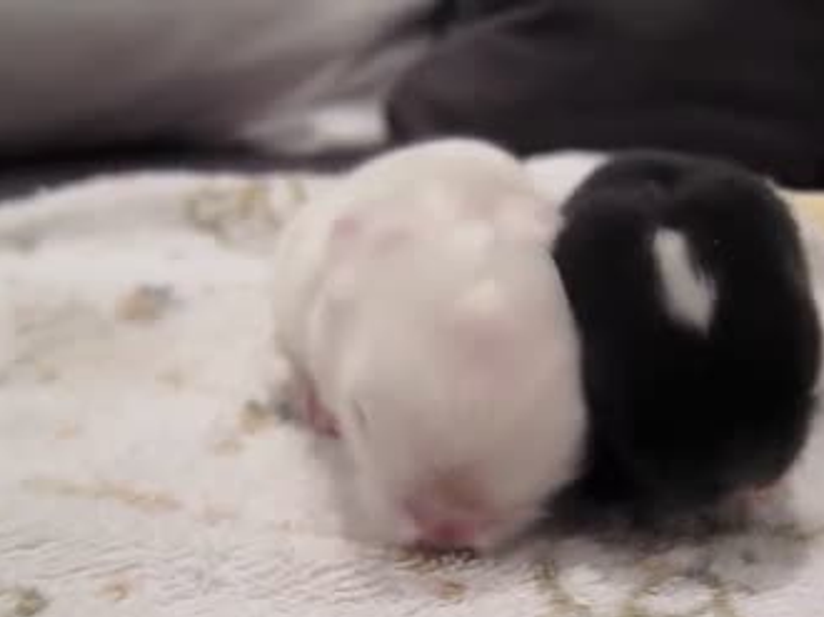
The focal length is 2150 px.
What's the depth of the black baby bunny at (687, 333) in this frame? 0.356m
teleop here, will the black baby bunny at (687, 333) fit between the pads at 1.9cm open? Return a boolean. false
